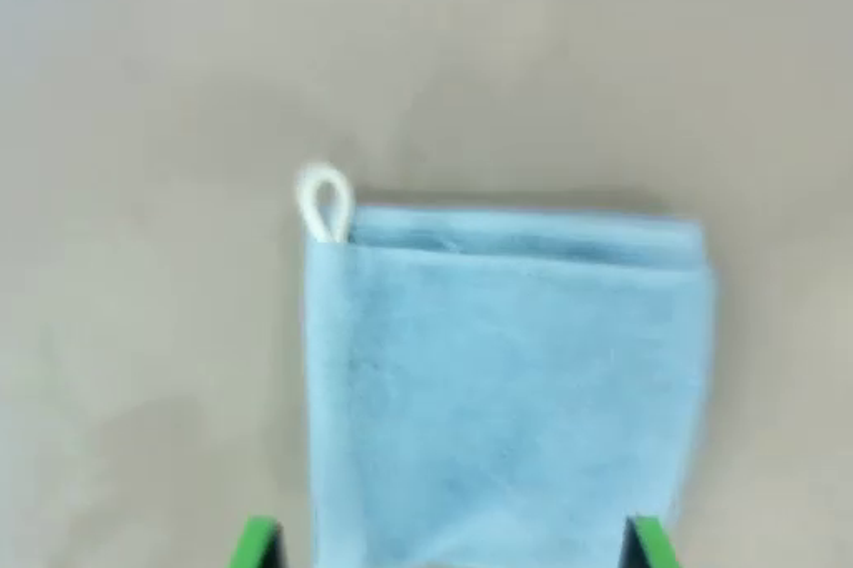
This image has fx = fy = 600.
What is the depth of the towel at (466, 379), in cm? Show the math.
Actual size ~ 19.1 cm
Edges: (308, 378), (706, 381)
Size in pixels = sqrt((706 - 308)**2 + (381 - 378)**2) = 398 px
Distance = focal length * actual size / size in pixels = 600 * 19.1 / 398 = 28.8 cm
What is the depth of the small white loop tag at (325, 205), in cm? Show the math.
Actual size ~ 3.5 cm
Edges: (325, 163), (325, 241)
Size in pixels = 241 - 163 = 78 px
Distance = focal length * actual size / size in pixels = 600 * 3.5 / 78 = 26.9 cm
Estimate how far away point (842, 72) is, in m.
0.210
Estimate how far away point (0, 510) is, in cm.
35.3
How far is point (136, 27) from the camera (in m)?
0.232
